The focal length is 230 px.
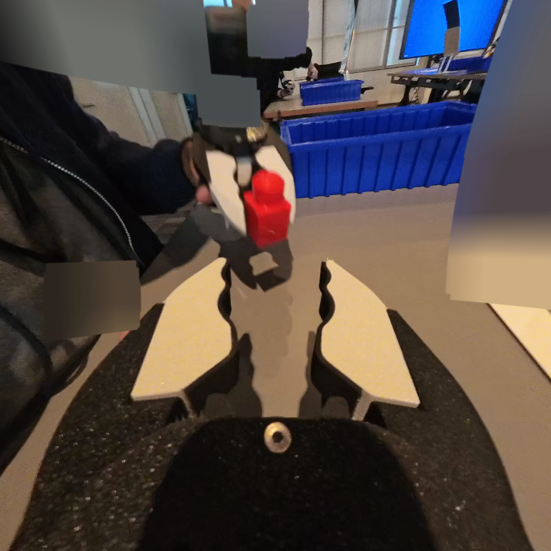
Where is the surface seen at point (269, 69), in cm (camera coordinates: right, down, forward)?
(-4.9, -164.6, 184.3)

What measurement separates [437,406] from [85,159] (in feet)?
1.231

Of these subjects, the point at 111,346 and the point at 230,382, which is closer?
the point at 230,382

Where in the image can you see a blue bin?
(379, 149)

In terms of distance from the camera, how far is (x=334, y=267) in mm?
120

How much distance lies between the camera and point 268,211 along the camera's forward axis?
18.9 centimetres

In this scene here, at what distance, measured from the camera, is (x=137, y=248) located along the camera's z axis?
0.326 m

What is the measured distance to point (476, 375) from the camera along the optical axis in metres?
0.183

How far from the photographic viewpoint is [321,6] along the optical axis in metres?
4.967

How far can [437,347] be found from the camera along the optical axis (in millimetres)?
204

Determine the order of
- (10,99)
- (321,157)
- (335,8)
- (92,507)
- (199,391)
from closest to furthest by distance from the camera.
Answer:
(92,507) < (199,391) < (10,99) < (321,157) < (335,8)

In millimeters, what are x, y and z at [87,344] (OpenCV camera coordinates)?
(-196, 72, 240)

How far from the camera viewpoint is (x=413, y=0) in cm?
396.6

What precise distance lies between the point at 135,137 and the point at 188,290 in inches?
128.42

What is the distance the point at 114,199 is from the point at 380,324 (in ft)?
1.114

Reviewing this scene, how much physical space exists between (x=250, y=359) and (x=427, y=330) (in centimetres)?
16.8

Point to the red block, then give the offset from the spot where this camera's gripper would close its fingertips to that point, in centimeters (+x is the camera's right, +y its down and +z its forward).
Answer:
(266, 208), offset (-0.8, -4.7, 4.5)

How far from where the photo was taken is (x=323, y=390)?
0.246ft

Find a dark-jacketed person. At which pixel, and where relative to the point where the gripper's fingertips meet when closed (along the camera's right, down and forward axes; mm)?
(74, 178), offset (-216, -96, 103)

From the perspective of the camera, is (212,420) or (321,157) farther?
(321,157)
